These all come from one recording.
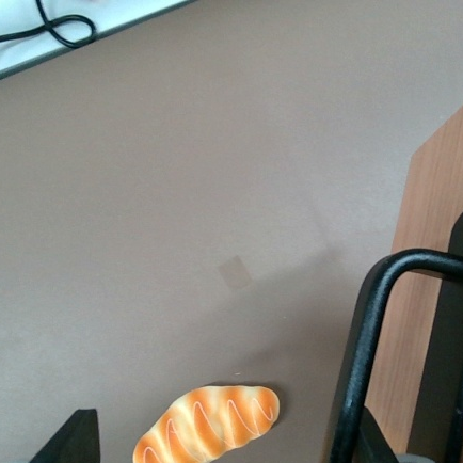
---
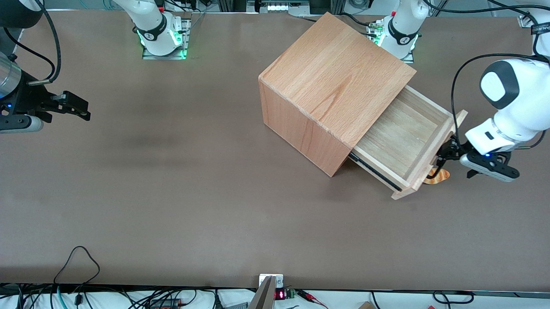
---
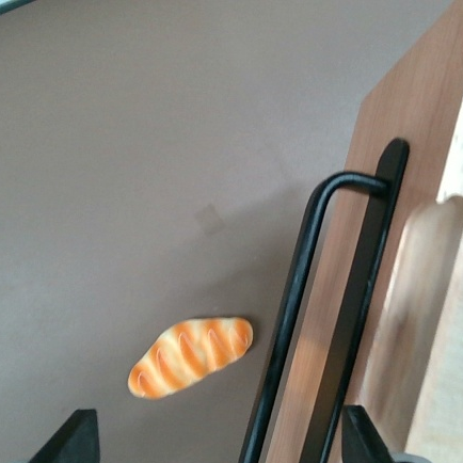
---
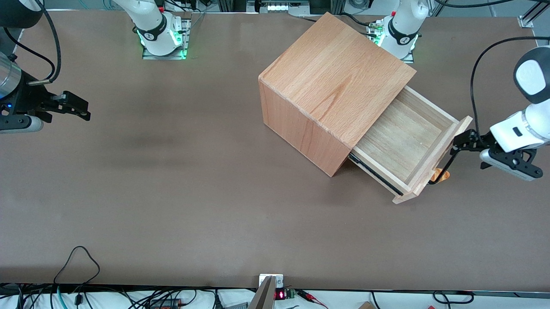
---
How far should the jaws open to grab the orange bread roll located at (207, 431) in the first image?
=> About 5.8 centimeters
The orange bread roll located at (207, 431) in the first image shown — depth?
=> About 34.5 centimeters
